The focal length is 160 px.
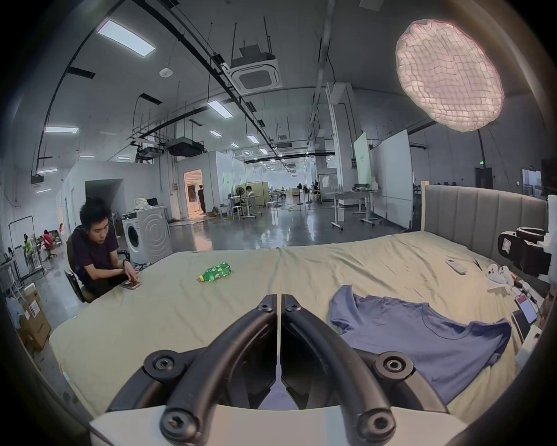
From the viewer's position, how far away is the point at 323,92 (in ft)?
16.60

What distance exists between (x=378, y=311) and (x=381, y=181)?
3.83 metres

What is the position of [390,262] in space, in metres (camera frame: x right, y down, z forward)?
(0.537, 0.185, 0.662)

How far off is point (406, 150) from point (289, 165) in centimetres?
554.9

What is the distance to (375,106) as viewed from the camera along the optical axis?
17.224ft

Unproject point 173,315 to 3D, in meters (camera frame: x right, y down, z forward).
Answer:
(-0.368, 0.321, 0.445)

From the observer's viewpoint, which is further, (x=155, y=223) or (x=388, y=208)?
(x=388, y=208)

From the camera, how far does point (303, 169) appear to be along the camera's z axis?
287.52 inches

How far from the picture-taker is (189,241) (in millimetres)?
3589

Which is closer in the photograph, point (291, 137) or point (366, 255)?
point (366, 255)

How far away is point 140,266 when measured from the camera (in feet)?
5.74

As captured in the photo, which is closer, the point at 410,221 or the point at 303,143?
the point at 410,221

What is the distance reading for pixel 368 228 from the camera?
2980 mm

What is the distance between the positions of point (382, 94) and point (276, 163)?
5.88 meters

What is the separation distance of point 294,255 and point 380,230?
8.394 feet

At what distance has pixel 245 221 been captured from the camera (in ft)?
17.11

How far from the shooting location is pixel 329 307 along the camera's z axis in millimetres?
463

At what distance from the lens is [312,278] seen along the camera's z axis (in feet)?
2.15

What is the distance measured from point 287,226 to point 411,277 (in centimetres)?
346.0

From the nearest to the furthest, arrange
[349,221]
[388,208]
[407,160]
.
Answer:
[407,160] → [388,208] → [349,221]

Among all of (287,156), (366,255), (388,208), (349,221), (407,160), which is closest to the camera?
(366,255)

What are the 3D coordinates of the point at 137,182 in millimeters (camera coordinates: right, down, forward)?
(-5901, -1706, 5097)

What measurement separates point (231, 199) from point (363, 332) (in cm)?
636.4
